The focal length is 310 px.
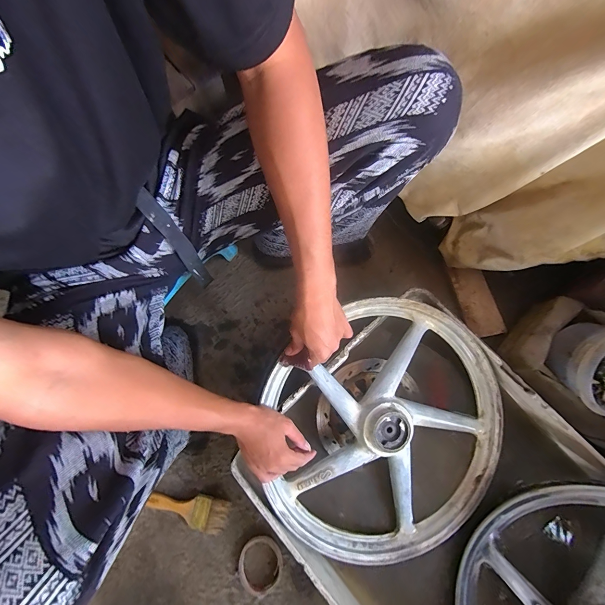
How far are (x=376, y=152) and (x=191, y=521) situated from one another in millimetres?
693

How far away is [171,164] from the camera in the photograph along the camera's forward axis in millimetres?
422

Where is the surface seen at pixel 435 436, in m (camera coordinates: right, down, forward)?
(0.250, 0.253, 0.575)

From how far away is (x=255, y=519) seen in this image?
59.2 centimetres

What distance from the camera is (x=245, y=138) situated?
375mm

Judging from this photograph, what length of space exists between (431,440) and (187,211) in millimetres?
584

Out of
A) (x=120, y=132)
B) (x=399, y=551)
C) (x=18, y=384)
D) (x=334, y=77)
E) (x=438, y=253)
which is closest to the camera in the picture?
(x=18, y=384)

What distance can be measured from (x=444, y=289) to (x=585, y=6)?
1.562 ft

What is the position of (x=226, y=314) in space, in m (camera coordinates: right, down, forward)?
(-0.175, 0.027, 0.703)

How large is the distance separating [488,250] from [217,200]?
0.530m

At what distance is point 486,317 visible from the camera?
67.1 cm

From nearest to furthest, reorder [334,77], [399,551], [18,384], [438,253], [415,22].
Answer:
[18,384] → [334,77] → [415,22] → [399,551] → [438,253]

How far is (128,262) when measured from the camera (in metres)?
0.418

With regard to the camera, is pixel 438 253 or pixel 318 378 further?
pixel 438 253

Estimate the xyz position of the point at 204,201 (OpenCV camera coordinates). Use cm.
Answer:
(-14.0, -14.4, 43.5)

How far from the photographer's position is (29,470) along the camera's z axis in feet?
0.838

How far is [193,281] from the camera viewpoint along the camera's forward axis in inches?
28.51

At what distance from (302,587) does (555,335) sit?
0.669 meters

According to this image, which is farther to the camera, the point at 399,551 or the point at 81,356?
the point at 399,551

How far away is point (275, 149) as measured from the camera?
0.303 meters

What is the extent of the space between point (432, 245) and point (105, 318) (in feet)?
2.092

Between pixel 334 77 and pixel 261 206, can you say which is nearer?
pixel 334 77

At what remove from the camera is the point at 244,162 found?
1.285ft
